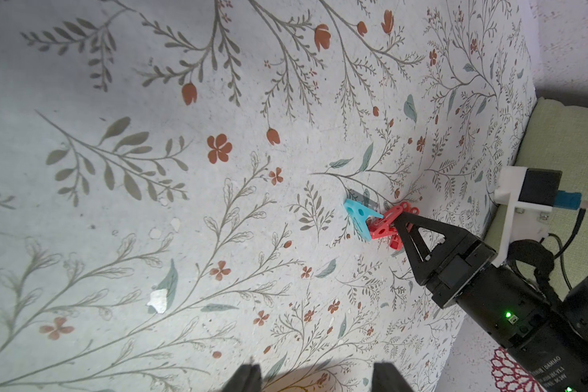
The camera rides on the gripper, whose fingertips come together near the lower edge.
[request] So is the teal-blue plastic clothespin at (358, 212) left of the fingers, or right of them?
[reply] right
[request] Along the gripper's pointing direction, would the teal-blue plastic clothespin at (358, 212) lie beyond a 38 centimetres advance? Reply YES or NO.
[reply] NO
